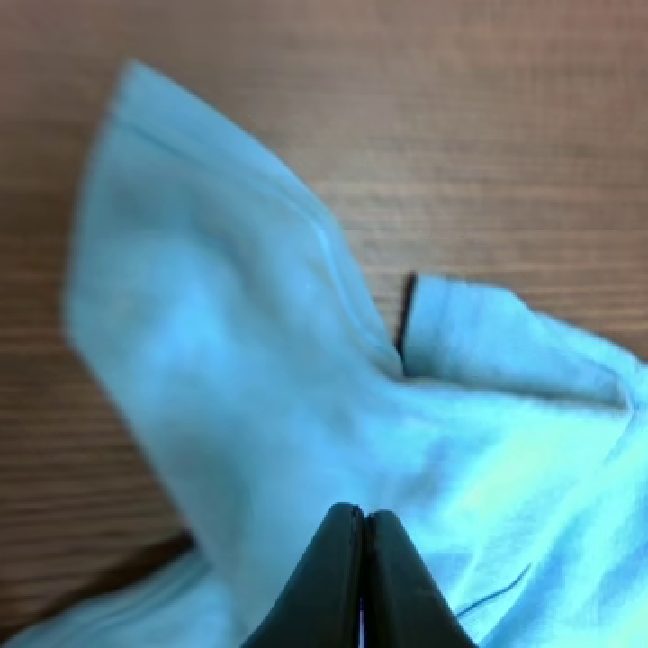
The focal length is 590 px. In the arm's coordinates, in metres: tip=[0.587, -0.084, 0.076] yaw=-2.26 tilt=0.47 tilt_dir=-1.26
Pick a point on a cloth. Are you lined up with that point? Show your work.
Cloth: at (645, 504)
Where the gripper would land: (291, 425)
Error right in the picture ≈ 0.125 m
Error up in the picture ≈ -0.036 m
Picture right, in the arm's axes = (cos(yaw), sin(yaw)) = (cos(-2.26), sin(-2.26)) = (-0.636, -0.772)
Picture up, in the arm's axes = (-sin(yaw), cos(yaw)) = (0.772, -0.636)
Move = error right × picture right + error up × picture up = 0.125 × (-0.636, -0.772) + (-0.036) × (0.772, -0.636) = (-0.107, -0.074) m
Goal = tip + move = (0.587, -0.084) + (-0.107, -0.074) = (0.480, -0.158) m
Distance to move = √((-0.107)² + (-0.074)²) = 0.130 m
Lined up (within 0.02 m)? 0.130 ≥ 0.02, so no
